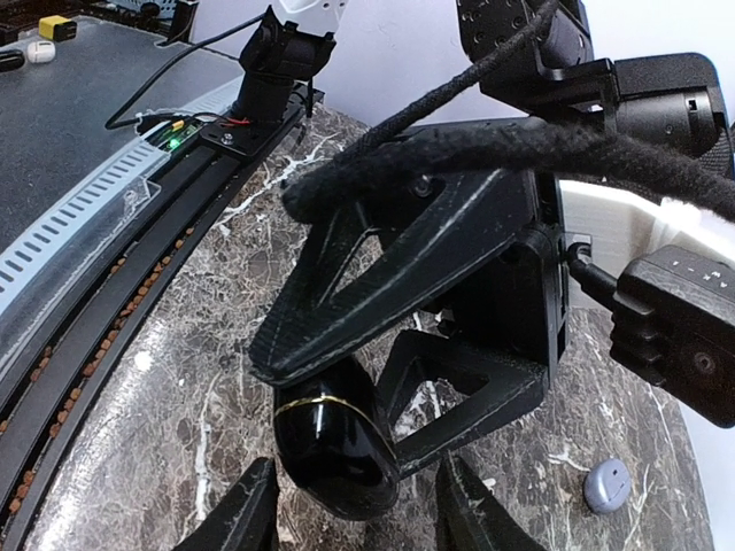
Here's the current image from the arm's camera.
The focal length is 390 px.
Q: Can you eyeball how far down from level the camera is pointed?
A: 40°
